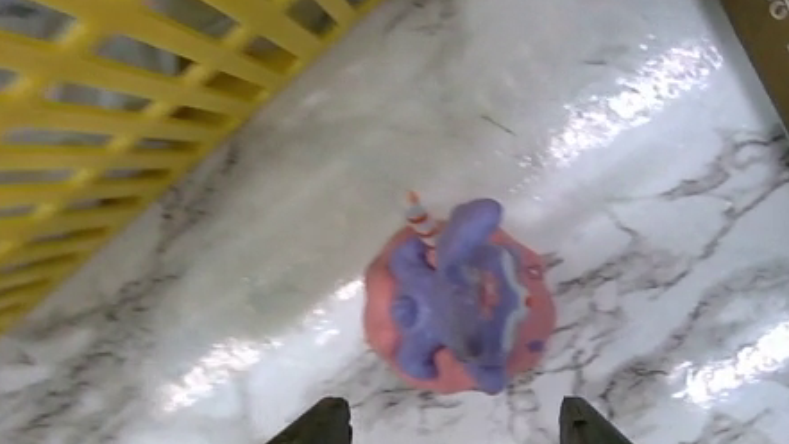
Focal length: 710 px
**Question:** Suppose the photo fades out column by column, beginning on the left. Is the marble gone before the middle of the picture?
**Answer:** No

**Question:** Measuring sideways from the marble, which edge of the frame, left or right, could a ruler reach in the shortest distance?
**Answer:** Right

